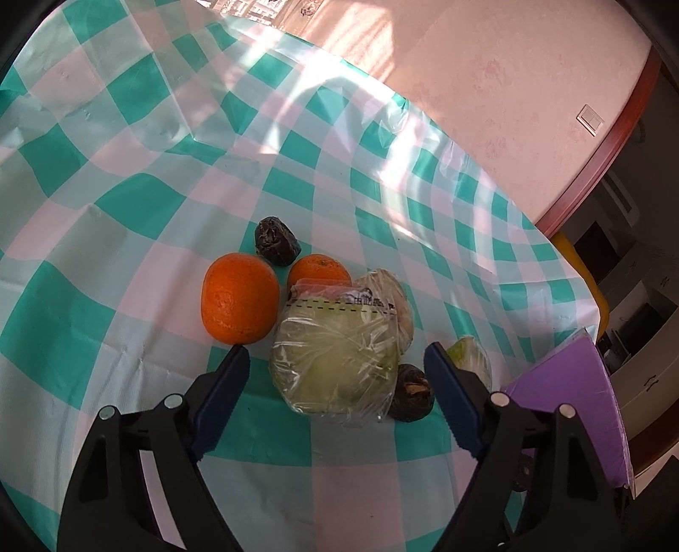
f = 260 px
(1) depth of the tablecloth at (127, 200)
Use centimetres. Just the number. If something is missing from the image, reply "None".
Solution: 13.2
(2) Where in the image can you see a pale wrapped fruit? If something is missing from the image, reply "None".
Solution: (401, 297)
